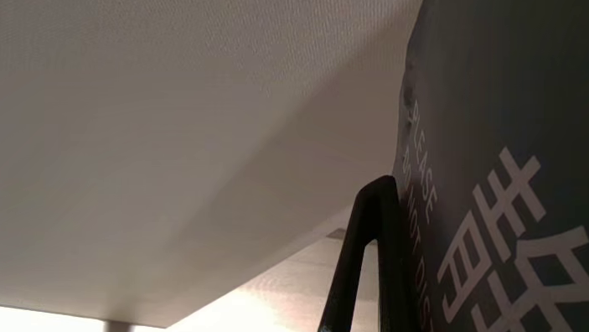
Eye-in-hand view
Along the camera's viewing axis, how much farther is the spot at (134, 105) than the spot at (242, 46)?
5.1cm behind.
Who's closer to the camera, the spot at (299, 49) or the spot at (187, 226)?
The spot at (299, 49) is nearer the lens.
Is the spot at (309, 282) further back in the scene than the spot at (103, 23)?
Yes
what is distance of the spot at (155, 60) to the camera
Depth: 28.2cm.
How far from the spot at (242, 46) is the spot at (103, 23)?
Looks like 6.1cm.
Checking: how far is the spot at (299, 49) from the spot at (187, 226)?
About 24.9cm apart.
